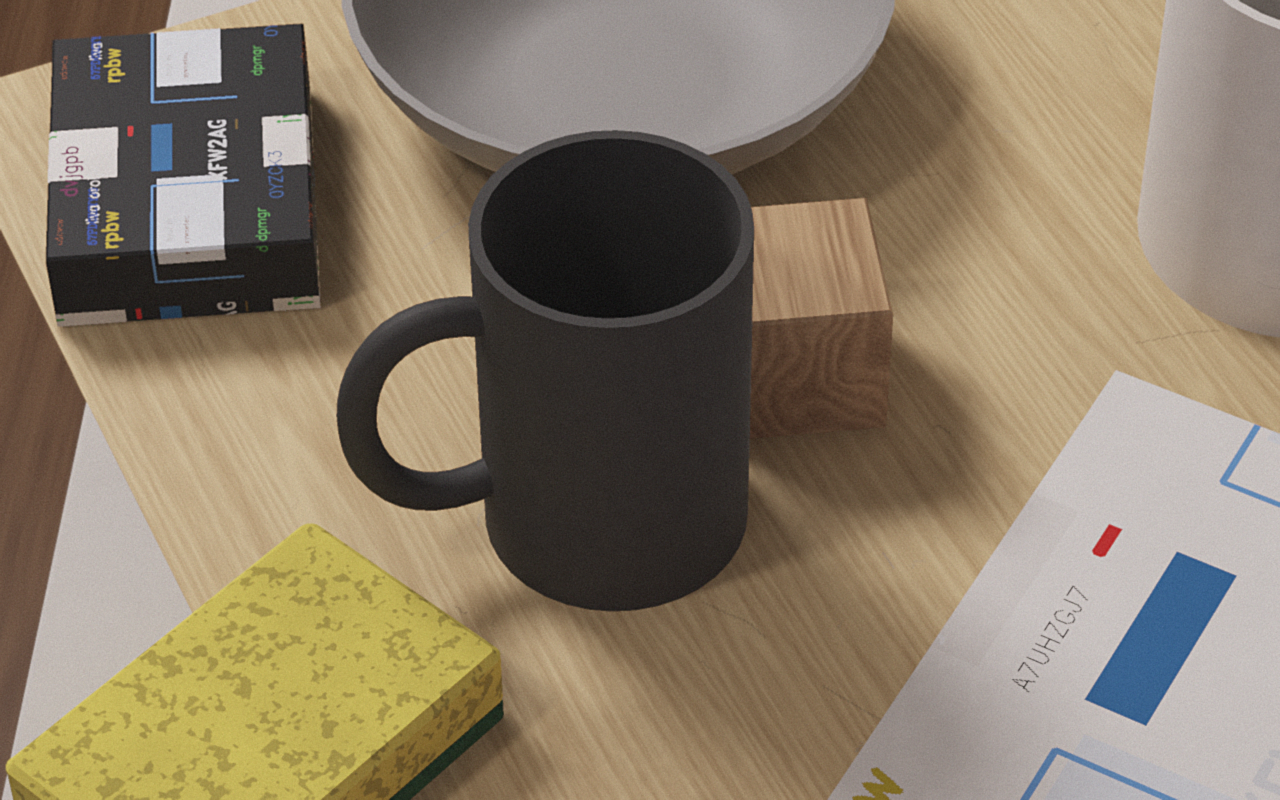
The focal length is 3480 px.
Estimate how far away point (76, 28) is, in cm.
205.0
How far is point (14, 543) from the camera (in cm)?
177.2
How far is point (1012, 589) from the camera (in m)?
0.89
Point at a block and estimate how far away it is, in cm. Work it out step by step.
Pixel: (818, 320)
Endpoints: (821, 432), (822, 202)
Size in pixels = sqrt((822 - 821)^2 + (432 - 202)^2) = 230 px
Physical size: about 6.1 cm
Distance from the camera = focal length * physical size / size in pixels = 3480 * 6.1 / 230 = 92.3 cm
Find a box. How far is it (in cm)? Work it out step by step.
Pixel: (181, 175)
Endpoints: (48, 183), (313, 165)
Size in pixels = sqrt((313 - 48)^2 + (183 - 165)^2) = 266 px
Physical size: about 7.3 cm
Distance from the camera = focal length * physical size / size in pixels = 3480 * 7.3 / 266 = 95.5 cm
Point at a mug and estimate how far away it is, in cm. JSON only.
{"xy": [590, 400], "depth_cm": 82.6}
